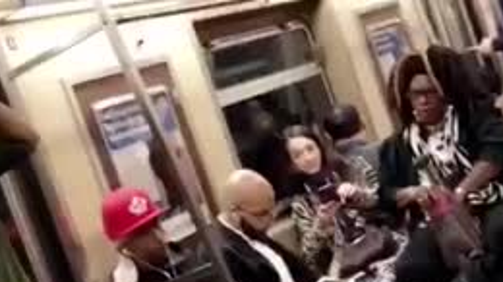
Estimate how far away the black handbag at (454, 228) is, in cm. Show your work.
Opposite edges: (438, 186), (467, 267)
Real size: about 40.2 cm
Size in the image = sqrt((467 - 438)^2 + (267 - 186)^2) = 86 px
Focal length: about 1330 px
Distance from the camera = focal length * real size / size in the image = 1330 * 40.2 / 86 = 621.7 cm
